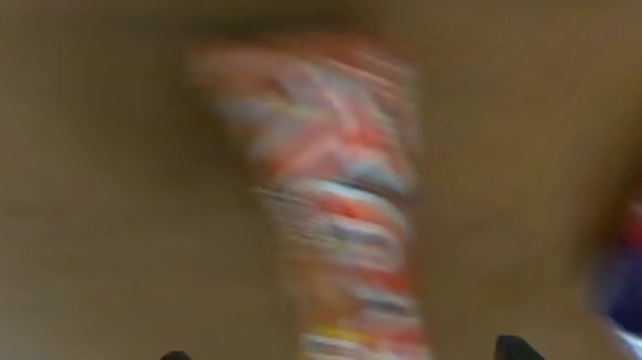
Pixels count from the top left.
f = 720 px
**Question:** How far does the camera sit from pixel (527, 105)?
A. 110.3cm
B. 10.6cm
C. 23.1cm
D. 50.5cm
**Answer:** C. 23.1cm

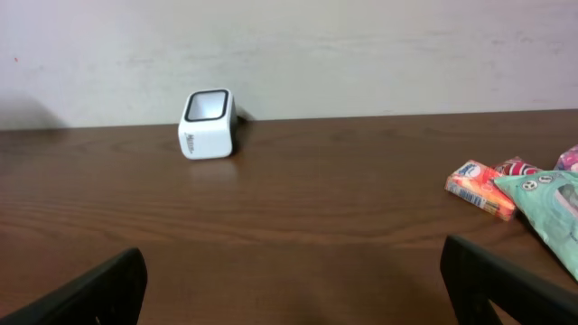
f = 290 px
**Question:** How far does the camera sit from pixel (85, 211)?
A. 70.4cm
B. 40.6cm
C. 122.1cm
D. 23.4cm
**Answer:** B. 40.6cm

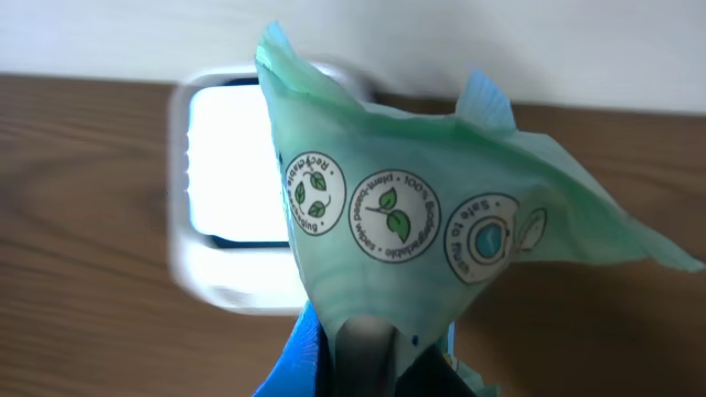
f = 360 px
**Question:** How far does the camera sit from pixel (373, 232)?
A. 7.2cm
B. 19.2cm
C. 11.8cm
D. 31.4cm
**Answer:** A. 7.2cm

